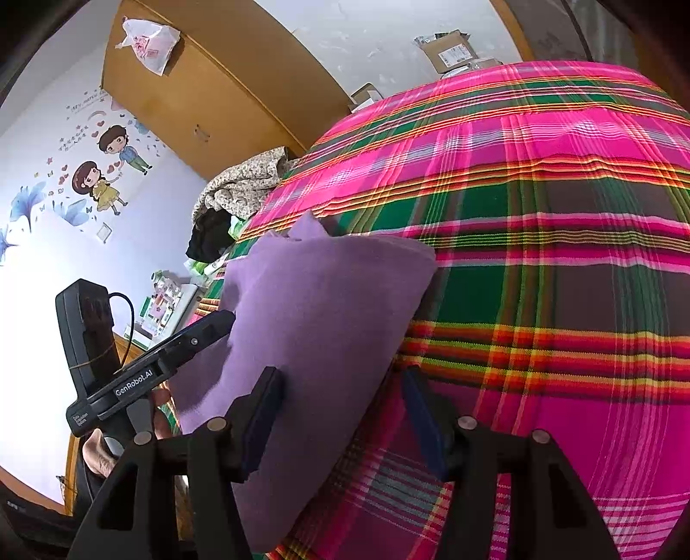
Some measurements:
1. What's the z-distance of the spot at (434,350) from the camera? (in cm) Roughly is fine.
13
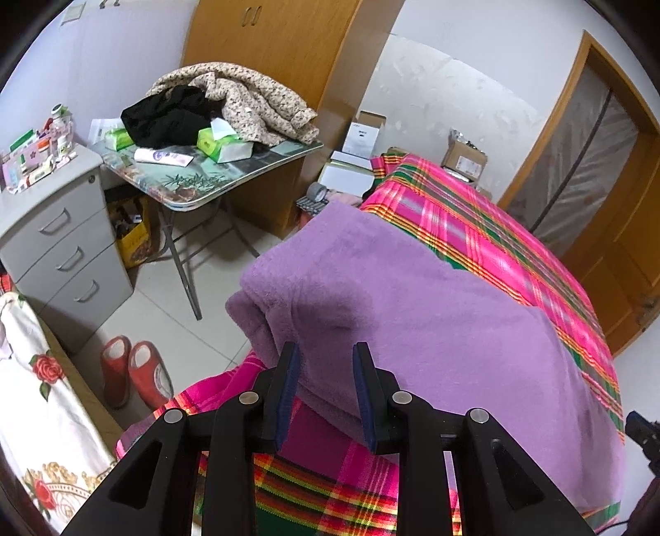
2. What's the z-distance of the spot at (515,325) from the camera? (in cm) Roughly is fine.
20
